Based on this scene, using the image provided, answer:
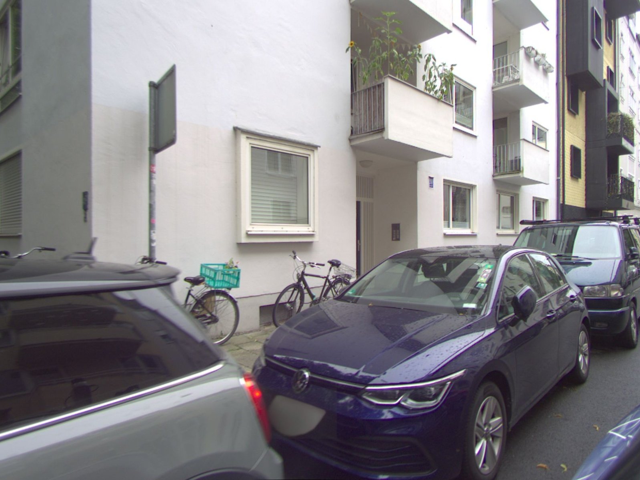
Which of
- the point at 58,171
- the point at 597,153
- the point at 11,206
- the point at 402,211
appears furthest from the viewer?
the point at 597,153

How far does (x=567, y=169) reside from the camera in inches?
690

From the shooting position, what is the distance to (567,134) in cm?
1759

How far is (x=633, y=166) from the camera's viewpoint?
96.6 ft

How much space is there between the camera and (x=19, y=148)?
6.38 meters

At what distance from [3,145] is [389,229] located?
822 cm

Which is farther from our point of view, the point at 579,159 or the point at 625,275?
the point at 579,159

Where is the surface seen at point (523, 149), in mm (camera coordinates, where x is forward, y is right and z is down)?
(11777, 5902, -2546)

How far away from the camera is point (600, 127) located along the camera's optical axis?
20.1m

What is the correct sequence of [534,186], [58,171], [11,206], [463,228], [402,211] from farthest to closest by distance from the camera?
[534,186]
[463,228]
[402,211]
[11,206]
[58,171]

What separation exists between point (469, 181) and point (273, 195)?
675 cm

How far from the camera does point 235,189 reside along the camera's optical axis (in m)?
5.82

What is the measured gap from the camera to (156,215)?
4.97m

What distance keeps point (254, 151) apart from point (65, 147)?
8.67 ft

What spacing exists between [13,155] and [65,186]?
3.02m

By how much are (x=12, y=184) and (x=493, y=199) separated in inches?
477

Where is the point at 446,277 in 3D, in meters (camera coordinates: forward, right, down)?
(5.42, 1.70, 0.48)

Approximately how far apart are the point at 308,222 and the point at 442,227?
4.68 metres

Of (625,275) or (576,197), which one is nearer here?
(625,275)

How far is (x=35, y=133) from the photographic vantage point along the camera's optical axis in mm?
5848

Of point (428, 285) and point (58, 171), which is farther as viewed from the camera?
point (58, 171)

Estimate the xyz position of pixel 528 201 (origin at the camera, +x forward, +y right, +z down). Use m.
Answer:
(14.44, 7.39, -1.32)

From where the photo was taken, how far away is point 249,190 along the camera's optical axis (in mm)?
6299
